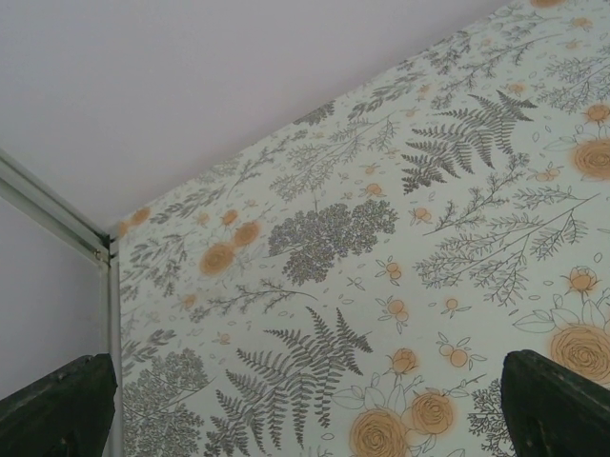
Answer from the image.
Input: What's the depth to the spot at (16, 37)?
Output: roughly 386 millimetres
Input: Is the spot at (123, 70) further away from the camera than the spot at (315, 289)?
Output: yes
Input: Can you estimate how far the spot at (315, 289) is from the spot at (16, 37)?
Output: roughly 373 millimetres
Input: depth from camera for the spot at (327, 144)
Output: roughly 480 millimetres
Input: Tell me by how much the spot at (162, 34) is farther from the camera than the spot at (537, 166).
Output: roughly 62 millimetres
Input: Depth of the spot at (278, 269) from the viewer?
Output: roughly 400 millimetres
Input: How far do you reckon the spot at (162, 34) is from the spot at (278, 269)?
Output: roughly 273 millimetres
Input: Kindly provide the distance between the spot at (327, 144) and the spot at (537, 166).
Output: roughly 217 millimetres
